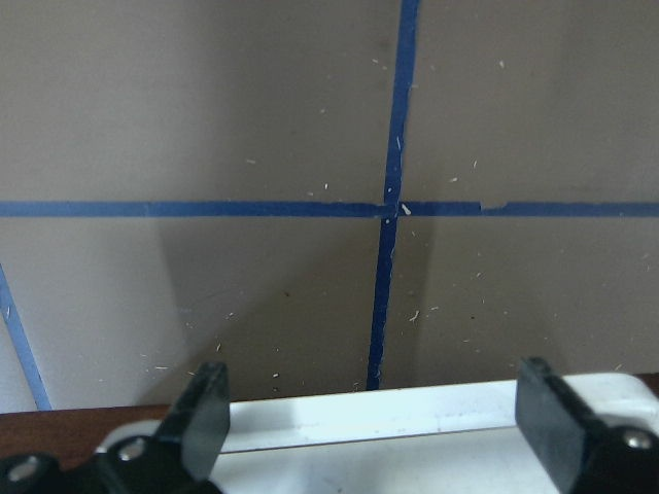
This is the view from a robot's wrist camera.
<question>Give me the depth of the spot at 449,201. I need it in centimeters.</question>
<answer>28.7 centimeters</answer>
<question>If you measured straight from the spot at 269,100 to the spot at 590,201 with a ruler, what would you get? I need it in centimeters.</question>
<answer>20.0 centimeters</answer>
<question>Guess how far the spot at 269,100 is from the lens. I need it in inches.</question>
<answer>10.0 inches</answer>
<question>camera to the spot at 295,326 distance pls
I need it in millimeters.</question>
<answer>325 millimeters</answer>
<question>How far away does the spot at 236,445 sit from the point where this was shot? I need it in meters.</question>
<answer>0.214 meters</answer>
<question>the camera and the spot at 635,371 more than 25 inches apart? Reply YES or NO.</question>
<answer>NO</answer>
